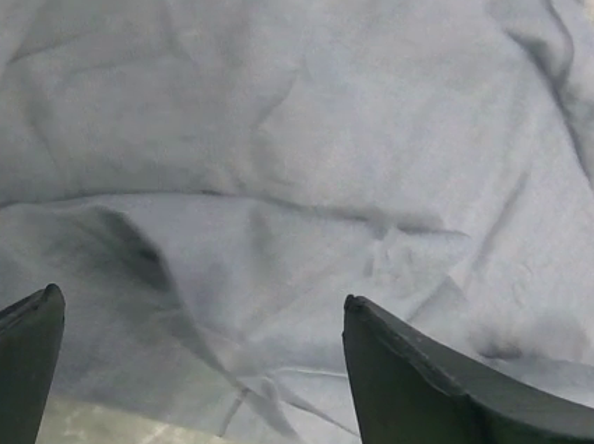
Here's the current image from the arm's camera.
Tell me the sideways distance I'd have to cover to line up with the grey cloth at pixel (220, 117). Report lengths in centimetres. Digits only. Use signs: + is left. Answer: -0.4
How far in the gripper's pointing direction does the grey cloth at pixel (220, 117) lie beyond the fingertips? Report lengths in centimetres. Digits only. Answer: 8.7
